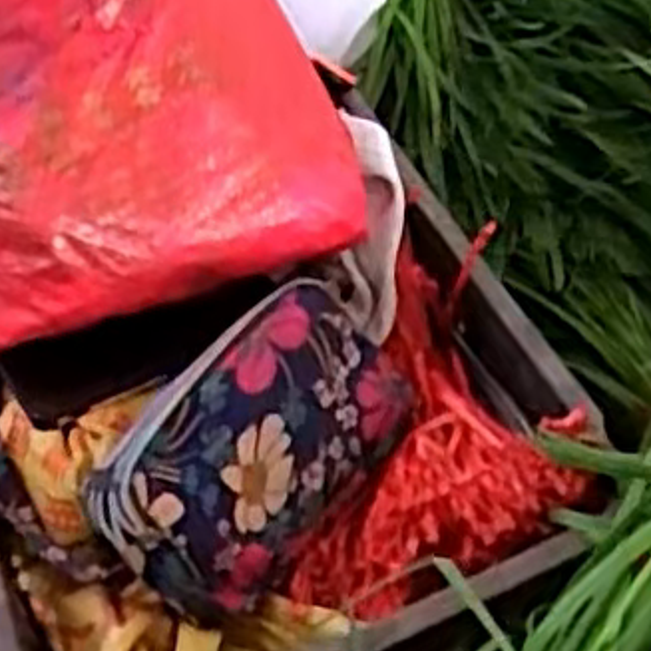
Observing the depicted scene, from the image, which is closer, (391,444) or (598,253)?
(391,444)

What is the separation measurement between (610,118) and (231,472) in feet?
1.786

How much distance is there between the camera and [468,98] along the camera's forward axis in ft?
3.719

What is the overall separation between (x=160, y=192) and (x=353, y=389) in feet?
0.525

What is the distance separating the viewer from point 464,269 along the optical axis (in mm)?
804

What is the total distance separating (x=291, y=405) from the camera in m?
0.713

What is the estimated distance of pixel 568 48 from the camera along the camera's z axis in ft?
3.582

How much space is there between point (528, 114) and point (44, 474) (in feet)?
1.811

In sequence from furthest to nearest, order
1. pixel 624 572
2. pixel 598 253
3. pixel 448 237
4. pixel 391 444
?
pixel 598 253
pixel 448 237
pixel 391 444
pixel 624 572

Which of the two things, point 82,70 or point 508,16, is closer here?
point 82,70

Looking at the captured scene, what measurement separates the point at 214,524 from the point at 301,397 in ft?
0.288

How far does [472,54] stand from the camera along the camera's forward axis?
44.86 inches

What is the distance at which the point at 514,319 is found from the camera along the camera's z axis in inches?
28.93

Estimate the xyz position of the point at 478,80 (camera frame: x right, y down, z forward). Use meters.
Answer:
(0.142, -0.227, 1.140)

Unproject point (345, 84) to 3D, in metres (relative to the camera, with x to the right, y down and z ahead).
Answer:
(0.014, -0.177, 0.907)

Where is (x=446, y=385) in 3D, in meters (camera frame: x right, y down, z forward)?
(0.076, 0.037, 0.781)

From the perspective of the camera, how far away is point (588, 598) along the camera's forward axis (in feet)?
1.604

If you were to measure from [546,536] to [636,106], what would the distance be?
1.627ft

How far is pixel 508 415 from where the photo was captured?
2.442ft

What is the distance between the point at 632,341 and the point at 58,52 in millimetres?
521

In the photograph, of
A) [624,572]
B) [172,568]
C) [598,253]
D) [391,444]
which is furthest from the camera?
[598,253]

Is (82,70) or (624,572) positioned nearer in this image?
(624,572)

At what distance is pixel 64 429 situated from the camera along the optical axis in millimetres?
713
